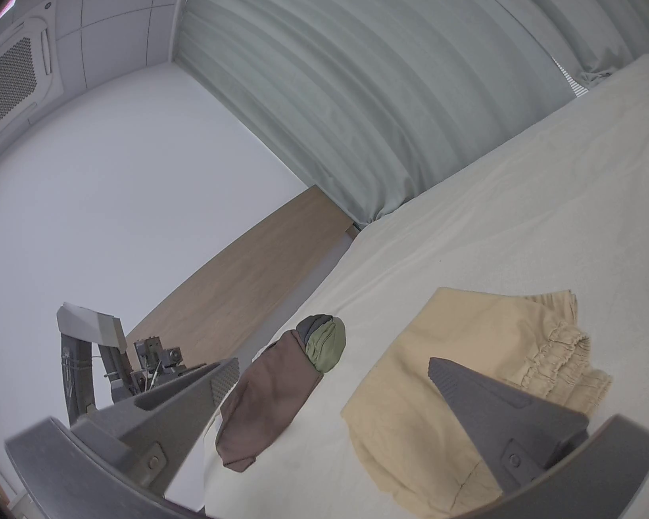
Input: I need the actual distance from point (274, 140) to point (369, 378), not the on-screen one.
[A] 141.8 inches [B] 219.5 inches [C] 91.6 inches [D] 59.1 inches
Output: D
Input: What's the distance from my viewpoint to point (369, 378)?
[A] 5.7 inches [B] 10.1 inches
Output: B
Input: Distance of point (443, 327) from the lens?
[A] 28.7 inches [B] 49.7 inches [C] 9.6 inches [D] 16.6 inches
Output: C
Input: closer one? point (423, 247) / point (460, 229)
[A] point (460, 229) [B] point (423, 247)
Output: A
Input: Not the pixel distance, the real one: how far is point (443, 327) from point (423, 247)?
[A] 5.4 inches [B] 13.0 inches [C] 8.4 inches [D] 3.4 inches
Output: B
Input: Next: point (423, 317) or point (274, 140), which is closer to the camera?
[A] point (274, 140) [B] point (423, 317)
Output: B
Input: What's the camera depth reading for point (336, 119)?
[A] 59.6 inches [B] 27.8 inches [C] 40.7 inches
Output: C
